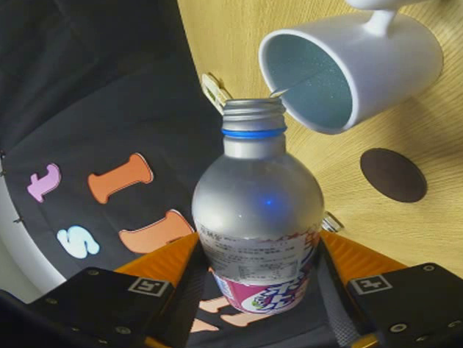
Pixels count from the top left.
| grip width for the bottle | 5.7 cm |
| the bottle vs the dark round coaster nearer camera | the bottle |
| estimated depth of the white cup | 7.5 cm |
